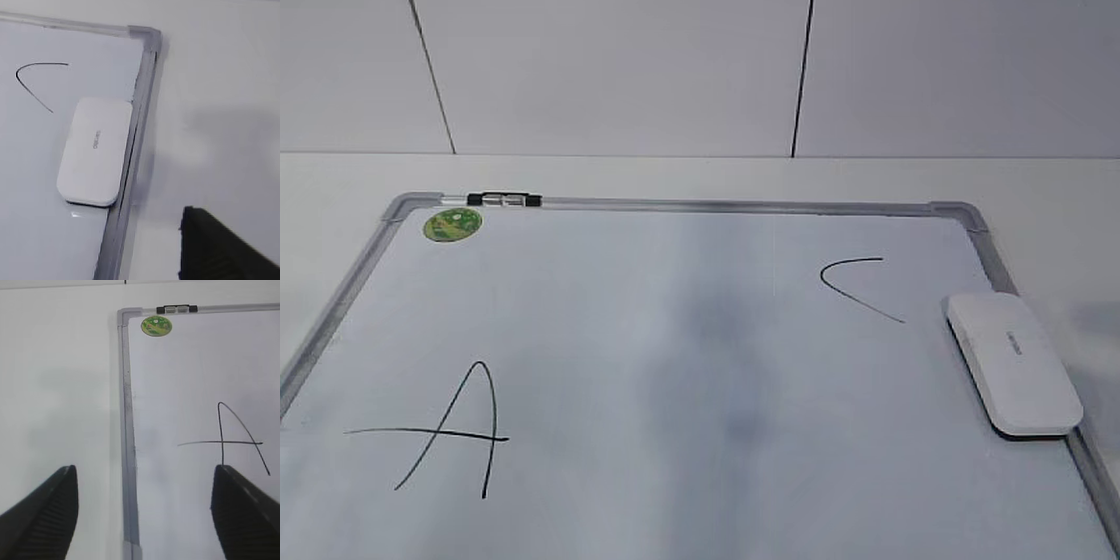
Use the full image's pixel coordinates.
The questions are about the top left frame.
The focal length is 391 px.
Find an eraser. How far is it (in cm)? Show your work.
Pixel: (94, 150)
Edges: (64, 146), (124, 156)
Apparent size = sqrt((124 - 64)**2 + (156 - 146)**2) = 61 px
Real size ~ 6.0 cm
Distance = focal length * real size / apparent size = 391 * 6.0 / 61 = 38.5 cm
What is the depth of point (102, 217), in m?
0.380
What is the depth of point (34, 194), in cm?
39.7
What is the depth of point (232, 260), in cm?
8.8
